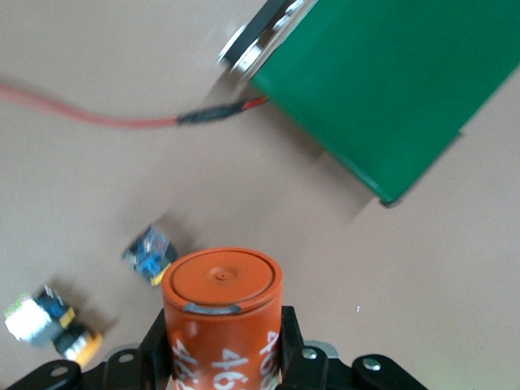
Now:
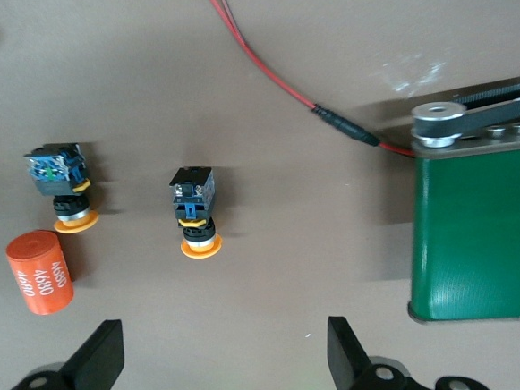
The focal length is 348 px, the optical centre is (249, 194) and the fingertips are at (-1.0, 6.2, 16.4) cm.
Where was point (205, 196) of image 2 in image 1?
[155, 247]
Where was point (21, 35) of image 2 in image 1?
out of view
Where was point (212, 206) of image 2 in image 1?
[173, 252]
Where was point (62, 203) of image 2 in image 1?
[60, 343]
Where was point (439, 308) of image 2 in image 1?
[393, 182]
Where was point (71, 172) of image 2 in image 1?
[51, 313]
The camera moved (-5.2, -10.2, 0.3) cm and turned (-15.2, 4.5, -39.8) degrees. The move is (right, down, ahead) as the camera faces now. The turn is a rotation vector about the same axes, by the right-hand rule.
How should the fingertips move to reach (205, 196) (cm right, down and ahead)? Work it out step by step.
Same point in image 1: (155, 247)
Lens distortion: small
Without the rotation = (155, 247) rotated by (15.2, -4.5, 39.8) degrees = (144, 76)
Shift in y = 76 - 196 = -120 px
Pixels from centre = 76 - 194 = -118 px
Depth = (focal length · move down - pixels from centre · move ahead) / shift = (348 · (-10.2) - (-118) · 0.3) / (-120) = (-3549.6 - (-35.4)) / (-120) = -3514.2 / (-120) = 29.3 cm
Right of the camera = (x - centre x) · depth / focal length = (205 - 249) · 29.3 / 348 = -3.7 cm
Down from the camera = (y - centre y) · depth / focal length = (196 - 194) · 29.3 / 348 = 0.2 cm
From the fingertips = (right, down, depth) - fingertips = (-3.7, 0.2, 29.3) - (-1.0, 6.2, 16.4) = (-2.7, -6.0, 12.9) cm
Would closing now pinch that exact spot? no
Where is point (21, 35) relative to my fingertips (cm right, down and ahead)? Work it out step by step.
Same point in image 1: out of view, so can't triangulate
Depth ≈ 26.3 cm
Right of the camera ≈ -17.4 cm
Down from the camera ≈ -12.2 cm
From the fingertips = (right, down, depth) - fingertips = (-17.4, -12.2, 26.3) - (-1.0, 6.2, 16.4) = (-16.4, -18.4, 9.9) cm
Would closing now pinch that exact spot? no
